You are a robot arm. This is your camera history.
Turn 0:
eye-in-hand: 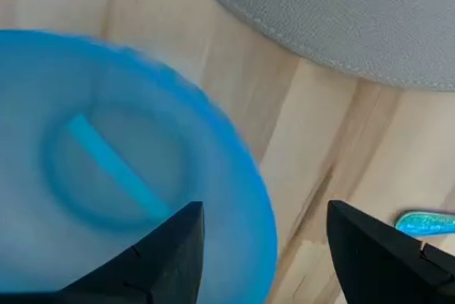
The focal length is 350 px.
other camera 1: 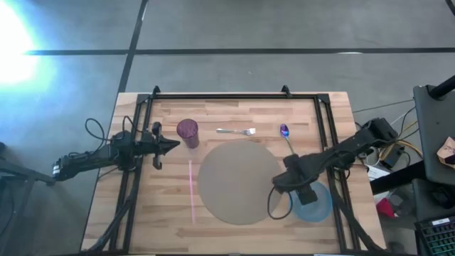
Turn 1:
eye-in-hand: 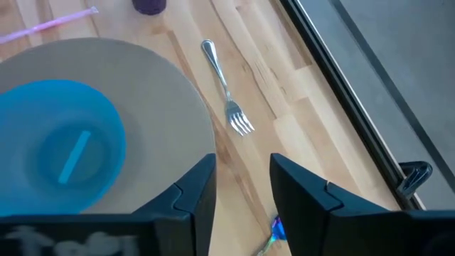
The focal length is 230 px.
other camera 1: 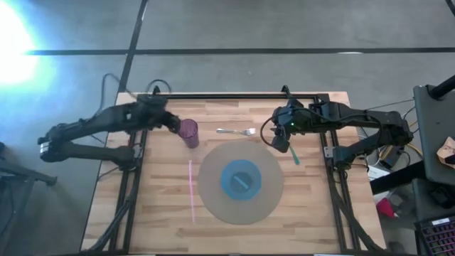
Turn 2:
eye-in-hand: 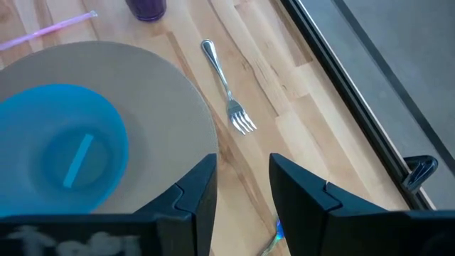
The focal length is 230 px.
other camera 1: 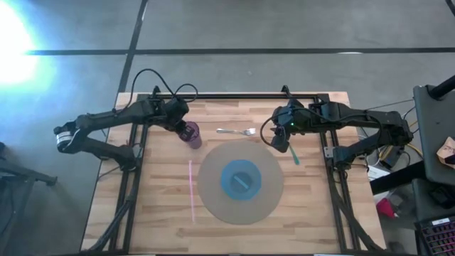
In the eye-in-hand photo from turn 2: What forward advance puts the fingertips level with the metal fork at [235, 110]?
About 27.3 cm
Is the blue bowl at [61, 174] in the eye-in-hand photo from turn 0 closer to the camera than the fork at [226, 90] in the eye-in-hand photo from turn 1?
Yep
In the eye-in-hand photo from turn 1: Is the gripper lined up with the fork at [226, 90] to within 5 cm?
Yep
